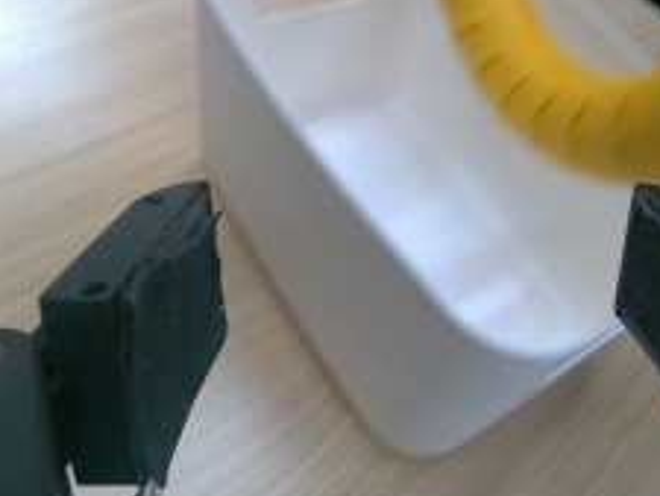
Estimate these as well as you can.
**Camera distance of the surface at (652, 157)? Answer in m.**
0.17

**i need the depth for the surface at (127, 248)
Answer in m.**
0.08

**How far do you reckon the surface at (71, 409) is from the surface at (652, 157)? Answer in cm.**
15

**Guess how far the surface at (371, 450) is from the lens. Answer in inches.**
13

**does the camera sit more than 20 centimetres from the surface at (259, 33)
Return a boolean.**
True

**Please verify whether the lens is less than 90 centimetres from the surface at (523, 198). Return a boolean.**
True

